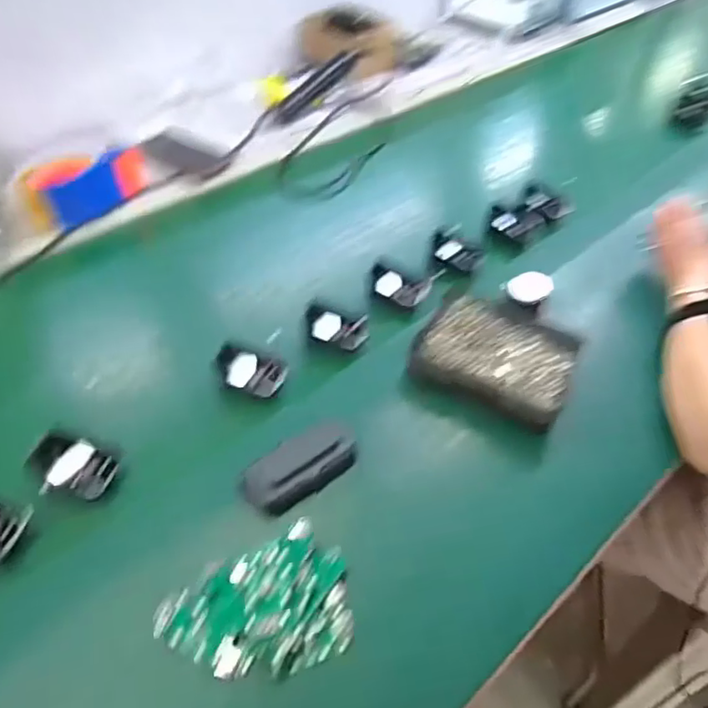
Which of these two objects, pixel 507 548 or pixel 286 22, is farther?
pixel 286 22

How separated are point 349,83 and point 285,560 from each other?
87.0 cm

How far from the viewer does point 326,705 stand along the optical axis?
0.67 m

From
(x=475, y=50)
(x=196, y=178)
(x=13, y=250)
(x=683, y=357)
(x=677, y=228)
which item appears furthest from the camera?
(x=475, y=50)

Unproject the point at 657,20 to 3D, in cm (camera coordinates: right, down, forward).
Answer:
(84.3, -92.5, 159.7)

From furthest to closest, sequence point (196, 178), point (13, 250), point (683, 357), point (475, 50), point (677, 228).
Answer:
point (475, 50)
point (196, 178)
point (13, 250)
point (677, 228)
point (683, 357)

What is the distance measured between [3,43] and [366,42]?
59.4 centimetres

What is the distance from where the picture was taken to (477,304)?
0.66 m

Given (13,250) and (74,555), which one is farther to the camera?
(13,250)

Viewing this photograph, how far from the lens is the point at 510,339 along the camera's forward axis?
633 mm

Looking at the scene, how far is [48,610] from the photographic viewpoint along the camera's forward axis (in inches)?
21.01

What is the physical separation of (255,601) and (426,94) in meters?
0.92

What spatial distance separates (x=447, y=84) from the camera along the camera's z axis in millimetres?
1084

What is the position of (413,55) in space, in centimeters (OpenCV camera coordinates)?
(12.0, -58.9, 115.8)

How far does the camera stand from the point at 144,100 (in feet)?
3.31

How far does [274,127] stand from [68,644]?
785 millimetres

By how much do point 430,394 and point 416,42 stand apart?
2.826 feet

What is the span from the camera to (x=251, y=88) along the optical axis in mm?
1077

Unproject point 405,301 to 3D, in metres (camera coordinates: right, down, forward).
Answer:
(0.063, -0.063, 0.711)

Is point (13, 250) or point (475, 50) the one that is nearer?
point (13, 250)

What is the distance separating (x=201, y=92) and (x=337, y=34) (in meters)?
0.28

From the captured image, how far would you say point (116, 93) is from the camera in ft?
3.22

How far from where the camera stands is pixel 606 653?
100.4 centimetres
